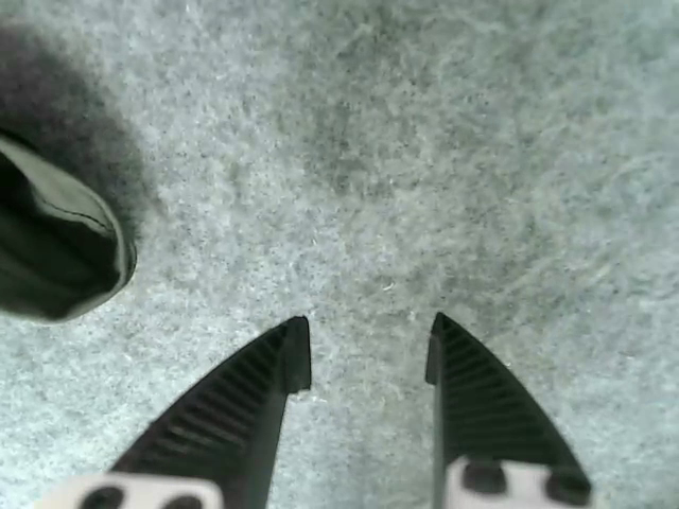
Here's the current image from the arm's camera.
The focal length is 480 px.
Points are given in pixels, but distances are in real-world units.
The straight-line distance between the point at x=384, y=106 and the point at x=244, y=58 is 0.039 m.
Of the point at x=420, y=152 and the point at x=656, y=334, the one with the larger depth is the point at x=656, y=334.
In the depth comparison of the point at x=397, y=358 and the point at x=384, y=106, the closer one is the point at x=384, y=106.
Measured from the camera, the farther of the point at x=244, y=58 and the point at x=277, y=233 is the point at x=277, y=233.
